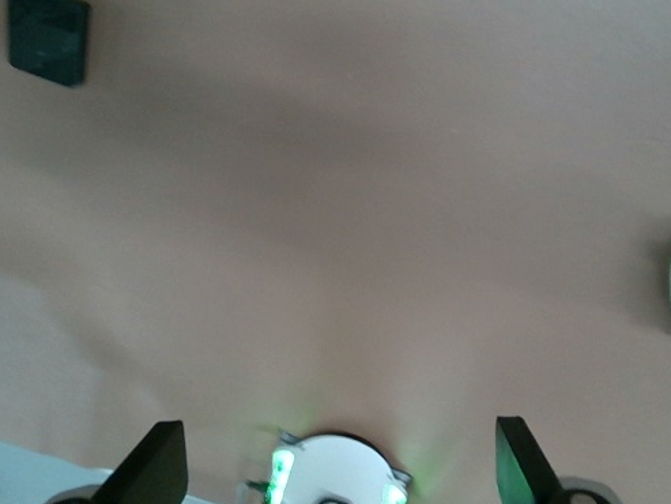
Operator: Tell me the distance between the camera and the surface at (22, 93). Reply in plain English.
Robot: The surface at (22, 93) appears at a camera distance of 57.2 cm.
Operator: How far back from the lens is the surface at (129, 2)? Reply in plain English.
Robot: The camera is separated from the surface at (129, 2) by 50.0 cm.
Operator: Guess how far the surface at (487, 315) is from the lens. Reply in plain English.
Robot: In this image, the depth of the surface at (487, 315) is roughly 57.9 cm.
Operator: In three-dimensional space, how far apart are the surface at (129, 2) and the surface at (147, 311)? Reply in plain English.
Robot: The Euclidean distance from the surface at (129, 2) to the surface at (147, 311) measures 36.2 cm.
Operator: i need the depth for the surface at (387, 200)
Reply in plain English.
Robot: The camera is separated from the surface at (387, 200) by 54.0 cm.
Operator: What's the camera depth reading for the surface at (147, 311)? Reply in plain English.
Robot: The depth at the surface at (147, 311) is 68.4 cm.
